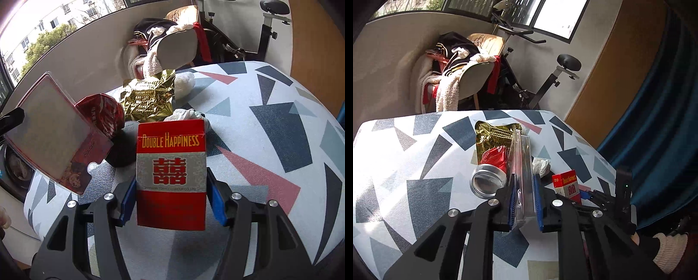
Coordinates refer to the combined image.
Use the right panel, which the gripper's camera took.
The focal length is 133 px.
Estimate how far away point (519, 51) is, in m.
1.16
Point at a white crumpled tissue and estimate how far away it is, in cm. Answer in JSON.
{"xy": [542, 166], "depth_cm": 32.6}
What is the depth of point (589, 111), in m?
0.69
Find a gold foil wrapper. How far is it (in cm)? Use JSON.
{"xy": [493, 135], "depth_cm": 32.4}
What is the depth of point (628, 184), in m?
0.14
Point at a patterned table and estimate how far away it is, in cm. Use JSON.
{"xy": [417, 172], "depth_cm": 22.6}
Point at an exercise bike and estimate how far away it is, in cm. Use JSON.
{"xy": [546, 82], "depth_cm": 99.4}
